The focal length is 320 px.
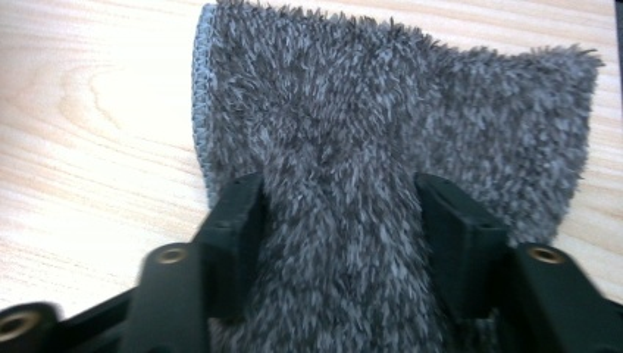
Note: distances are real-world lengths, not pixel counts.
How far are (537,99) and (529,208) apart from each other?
0.036 m

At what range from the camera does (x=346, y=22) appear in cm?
12.2

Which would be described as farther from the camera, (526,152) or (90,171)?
(90,171)

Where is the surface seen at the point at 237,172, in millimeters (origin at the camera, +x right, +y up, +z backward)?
(-23, 1, -100)

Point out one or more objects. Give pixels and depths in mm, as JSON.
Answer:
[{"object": "grey cloth", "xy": [382, 111], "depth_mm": 102}]

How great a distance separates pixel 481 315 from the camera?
2.84 inches

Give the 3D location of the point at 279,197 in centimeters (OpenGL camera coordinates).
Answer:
(-0.9, -0.6, -9.4)

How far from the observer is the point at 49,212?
117 millimetres

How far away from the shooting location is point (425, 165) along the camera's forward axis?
0.322ft

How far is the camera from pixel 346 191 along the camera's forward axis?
0.093 m

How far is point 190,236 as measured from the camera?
0.373 ft

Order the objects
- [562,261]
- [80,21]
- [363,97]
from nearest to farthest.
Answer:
1. [562,261]
2. [363,97]
3. [80,21]

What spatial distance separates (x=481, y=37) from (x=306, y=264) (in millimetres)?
128

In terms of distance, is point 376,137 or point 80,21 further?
point 80,21

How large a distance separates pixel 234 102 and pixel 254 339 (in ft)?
0.231

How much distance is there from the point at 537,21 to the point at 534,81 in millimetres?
64

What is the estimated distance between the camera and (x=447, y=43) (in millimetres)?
140

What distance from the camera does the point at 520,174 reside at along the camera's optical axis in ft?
0.308
